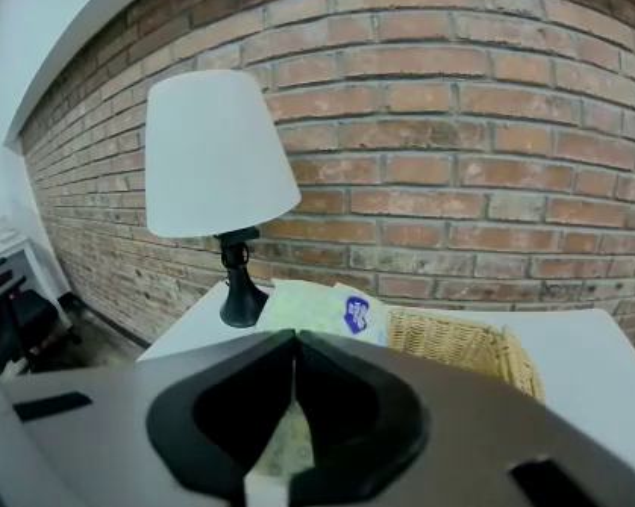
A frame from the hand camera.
the point at (197,55) distance from viewpoint (cm): 32.9
which farther the point at (117,133) vs the point at (265,152): point at (117,133)
camera distance difference the point at (349,279) vs the point at (355,209) (cm): 7.8
3D distance between the point at (485,211) and the point at (197,55) (cm): 64.0
the point at (156,258) camera depth (cm): 67.0
the point at (485,211) range from camera (cm): 35.4
